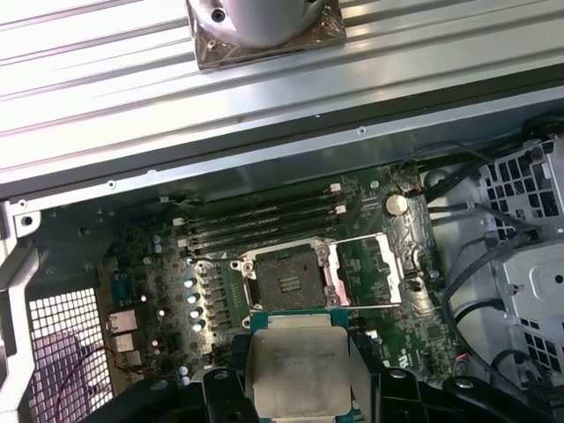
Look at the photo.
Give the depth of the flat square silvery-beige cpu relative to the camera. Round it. Approx. 6in
